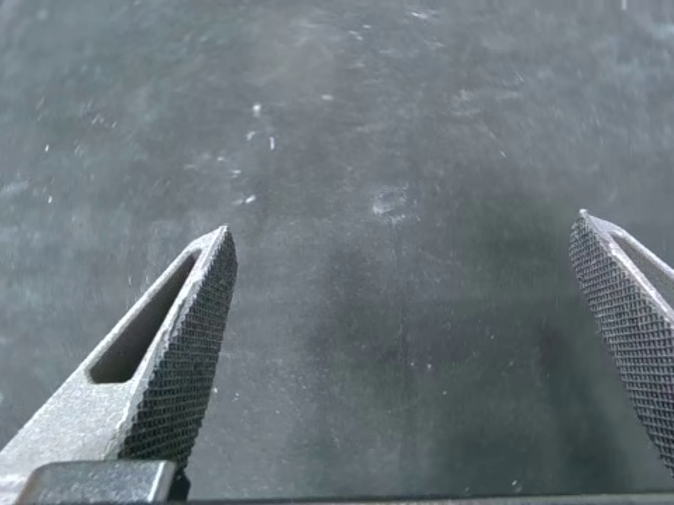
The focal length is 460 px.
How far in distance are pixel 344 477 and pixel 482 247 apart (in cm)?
11.9

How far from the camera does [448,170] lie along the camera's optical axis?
23.7 cm

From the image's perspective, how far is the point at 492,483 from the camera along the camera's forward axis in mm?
171

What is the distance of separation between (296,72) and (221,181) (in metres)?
0.088

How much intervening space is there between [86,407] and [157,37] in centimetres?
29.1

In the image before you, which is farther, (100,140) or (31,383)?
(100,140)

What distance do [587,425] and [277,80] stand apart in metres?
0.243

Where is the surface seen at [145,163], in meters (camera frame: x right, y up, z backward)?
(-0.104, 0.049, -0.254)

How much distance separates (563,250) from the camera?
0.212m

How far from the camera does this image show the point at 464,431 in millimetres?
180

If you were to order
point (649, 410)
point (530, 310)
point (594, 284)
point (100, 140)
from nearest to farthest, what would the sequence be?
point (649, 410)
point (594, 284)
point (530, 310)
point (100, 140)

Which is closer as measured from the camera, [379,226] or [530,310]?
[530,310]

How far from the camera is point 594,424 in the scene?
0.581ft

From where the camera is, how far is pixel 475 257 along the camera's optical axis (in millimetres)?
214

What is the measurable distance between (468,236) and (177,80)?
0.649ft

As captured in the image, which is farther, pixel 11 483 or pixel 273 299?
pixel 273 299

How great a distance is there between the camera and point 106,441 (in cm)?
6.9

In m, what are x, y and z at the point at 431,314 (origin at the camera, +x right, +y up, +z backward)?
(0.043, -0.028, -0.202)

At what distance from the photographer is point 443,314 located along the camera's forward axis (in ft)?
0.663

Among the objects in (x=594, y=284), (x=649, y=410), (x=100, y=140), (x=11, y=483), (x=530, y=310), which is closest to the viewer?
(x=11, y=483)

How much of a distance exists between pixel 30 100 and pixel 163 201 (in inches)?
4.79

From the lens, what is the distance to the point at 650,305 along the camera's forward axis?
85mm

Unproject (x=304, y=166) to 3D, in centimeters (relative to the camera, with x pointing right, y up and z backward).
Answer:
(-1.7, 4.6, -24.5)
